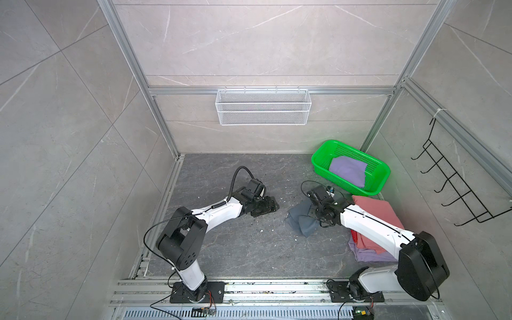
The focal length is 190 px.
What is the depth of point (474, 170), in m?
0.631
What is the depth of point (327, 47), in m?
0.803
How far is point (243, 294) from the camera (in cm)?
76.2
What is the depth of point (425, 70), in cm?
81.5
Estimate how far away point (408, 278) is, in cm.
43.9
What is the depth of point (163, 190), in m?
1.114
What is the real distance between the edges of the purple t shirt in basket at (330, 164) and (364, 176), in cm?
19.4
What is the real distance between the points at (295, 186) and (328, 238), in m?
0.312
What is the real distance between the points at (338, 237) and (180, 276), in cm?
67.1
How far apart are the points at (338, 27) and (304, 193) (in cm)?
74.1
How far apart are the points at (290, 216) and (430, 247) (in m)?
0.559
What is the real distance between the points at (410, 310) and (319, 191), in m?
0.565
